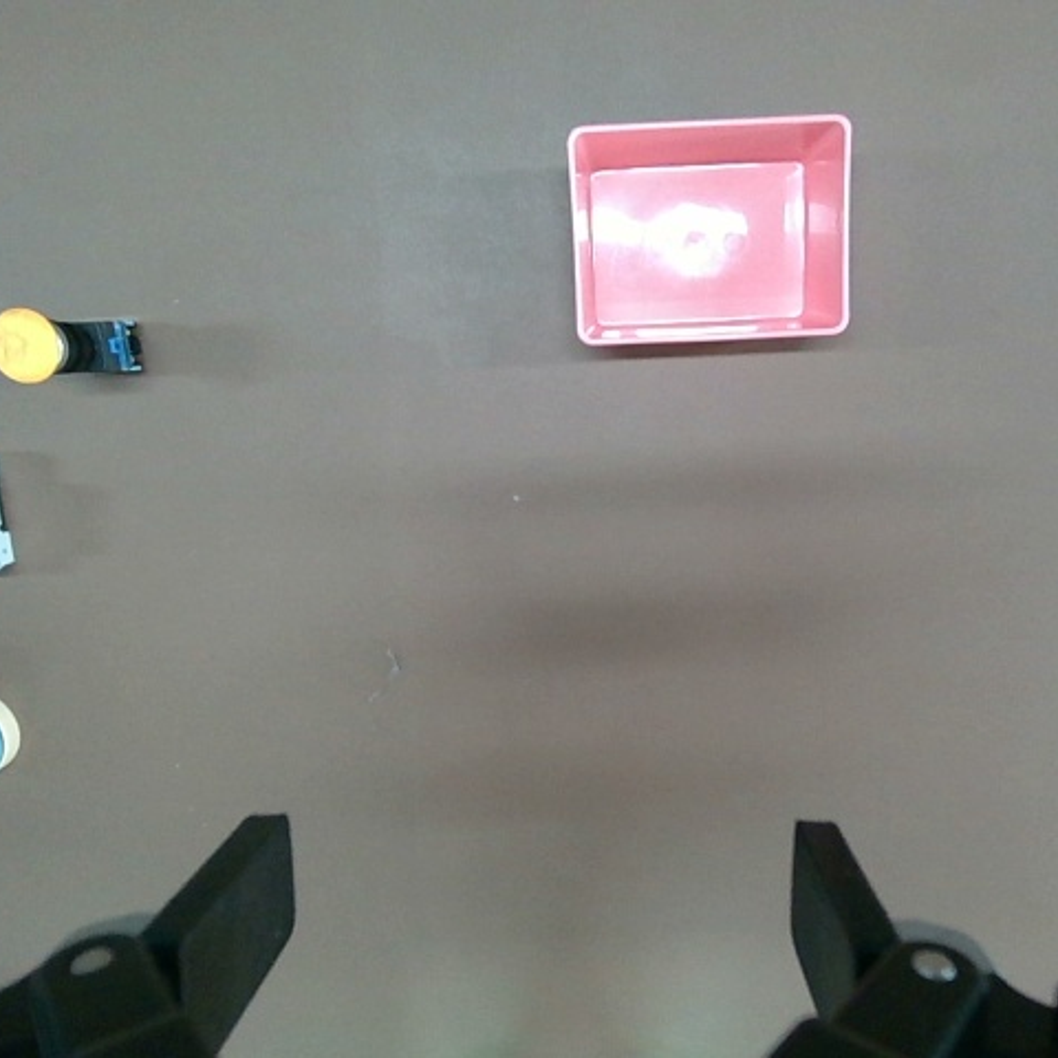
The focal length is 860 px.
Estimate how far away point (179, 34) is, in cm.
48.2
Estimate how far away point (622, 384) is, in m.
0.526
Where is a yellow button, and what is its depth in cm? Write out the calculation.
Position in the image: (25, 340)
Opposite edges: (1, 371), (49, 323)
Span in pixels = sqrt((49 - 1)**2 + (371 - 323)**2) = 68 px
Physical span ~ 3.6 cm
Depth = focal length * physical span / span in pixels = 860 * 3.6 / 68 = 45.5 cm
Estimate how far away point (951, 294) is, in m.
0.516
